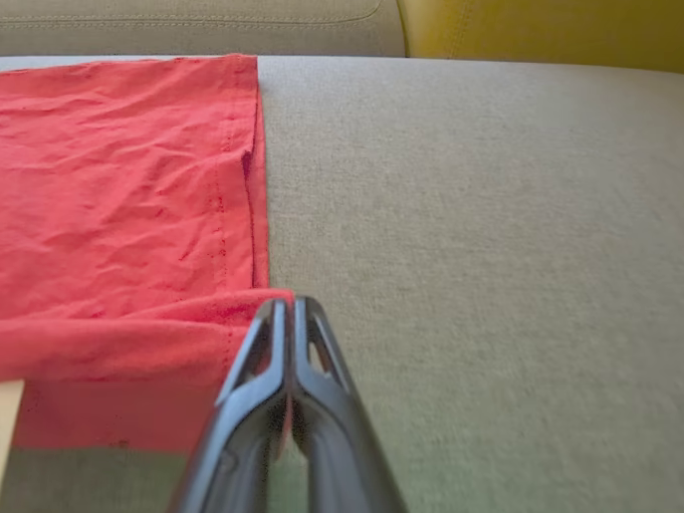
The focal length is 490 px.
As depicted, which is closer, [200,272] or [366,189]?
[200,272]

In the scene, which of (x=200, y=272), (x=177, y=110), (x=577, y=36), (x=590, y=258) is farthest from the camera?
(x=577, y=36)

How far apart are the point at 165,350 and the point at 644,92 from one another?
36.3 cm

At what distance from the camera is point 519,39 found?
1.419 ft

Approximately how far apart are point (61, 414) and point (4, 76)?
0.779ft

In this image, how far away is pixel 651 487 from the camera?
0.176 meters

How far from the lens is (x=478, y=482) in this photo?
0.170m

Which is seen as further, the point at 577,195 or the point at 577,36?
the point at 577,36

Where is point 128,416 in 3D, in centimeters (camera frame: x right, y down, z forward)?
(-6.5, 5.0, 14.8)

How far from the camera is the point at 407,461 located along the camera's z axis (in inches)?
6.73

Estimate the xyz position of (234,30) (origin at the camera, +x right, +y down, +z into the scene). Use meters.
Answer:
(-0.104, -0.222, 0.464)

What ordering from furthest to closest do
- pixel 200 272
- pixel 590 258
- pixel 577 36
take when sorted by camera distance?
pixel 577 36, pixel 590 258, pixel 200 272

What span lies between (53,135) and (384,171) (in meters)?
0.173

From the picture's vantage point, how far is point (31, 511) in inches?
5.85

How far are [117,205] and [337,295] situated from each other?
102 mm

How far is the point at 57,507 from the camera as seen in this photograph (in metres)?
0.150

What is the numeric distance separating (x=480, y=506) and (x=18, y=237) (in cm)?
19.6

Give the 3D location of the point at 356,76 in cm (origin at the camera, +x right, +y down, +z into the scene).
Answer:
(1.0, -11.9, 32.4)

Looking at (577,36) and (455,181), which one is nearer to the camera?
(455,181)

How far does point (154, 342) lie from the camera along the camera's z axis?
0.133 m

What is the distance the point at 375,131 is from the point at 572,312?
0.136 m

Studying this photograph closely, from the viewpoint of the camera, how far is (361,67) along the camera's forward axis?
13.27 inches

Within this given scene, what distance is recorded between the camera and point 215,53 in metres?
0.473
